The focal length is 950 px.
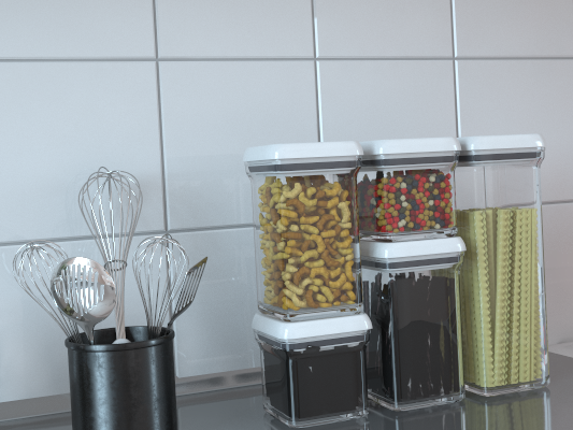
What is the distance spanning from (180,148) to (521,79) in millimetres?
458

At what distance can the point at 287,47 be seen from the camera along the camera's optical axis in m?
1.08

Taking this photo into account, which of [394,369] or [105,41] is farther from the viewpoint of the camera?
[105,41]

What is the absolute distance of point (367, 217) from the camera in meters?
0.94

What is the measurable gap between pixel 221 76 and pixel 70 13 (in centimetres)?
18

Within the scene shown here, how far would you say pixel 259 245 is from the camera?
0.92 metres

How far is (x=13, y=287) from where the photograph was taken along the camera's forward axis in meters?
0.98

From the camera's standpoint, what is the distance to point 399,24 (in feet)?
3.73

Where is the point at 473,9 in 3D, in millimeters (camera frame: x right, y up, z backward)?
(232, 256, -1175)

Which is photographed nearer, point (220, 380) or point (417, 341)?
point (417, 341)

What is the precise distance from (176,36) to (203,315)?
307 mm

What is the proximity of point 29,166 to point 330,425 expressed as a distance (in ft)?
1.32

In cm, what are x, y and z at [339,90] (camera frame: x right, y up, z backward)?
(6, 15, -111)

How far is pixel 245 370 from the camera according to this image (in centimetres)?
107

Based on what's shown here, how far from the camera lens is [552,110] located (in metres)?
1.22

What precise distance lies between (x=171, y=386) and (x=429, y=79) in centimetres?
52

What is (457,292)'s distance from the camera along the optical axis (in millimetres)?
932

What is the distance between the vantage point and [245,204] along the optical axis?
42.0 inches

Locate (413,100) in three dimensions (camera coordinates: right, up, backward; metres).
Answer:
(0.15, 0.14, -1.15)

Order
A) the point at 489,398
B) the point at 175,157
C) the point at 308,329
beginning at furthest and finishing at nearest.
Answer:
the point at 175,157 > the point at 489,398 > the point at 308,329

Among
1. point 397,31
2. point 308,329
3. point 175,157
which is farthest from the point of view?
point 397,31

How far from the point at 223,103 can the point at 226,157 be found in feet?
0.20
